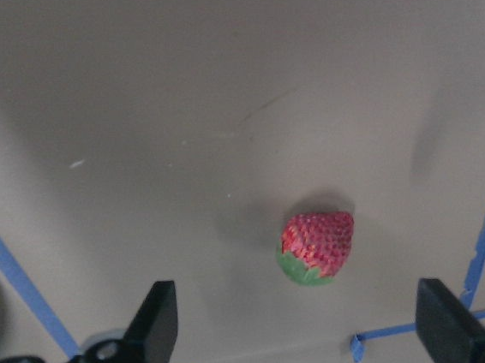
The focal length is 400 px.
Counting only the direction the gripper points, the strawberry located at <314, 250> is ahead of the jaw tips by 1.4cm.
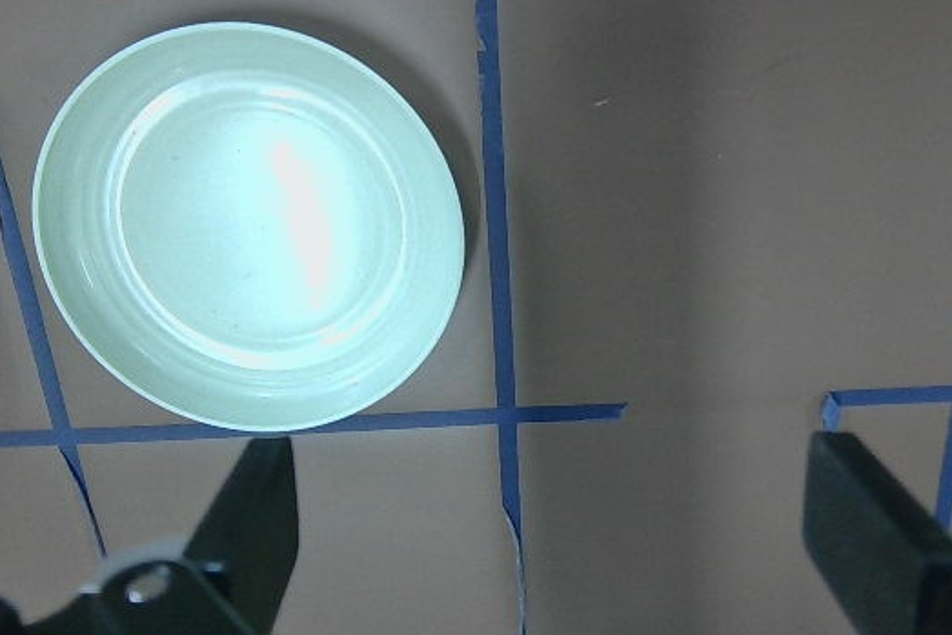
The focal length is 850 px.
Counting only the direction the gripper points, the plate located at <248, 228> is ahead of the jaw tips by 25.0cm.
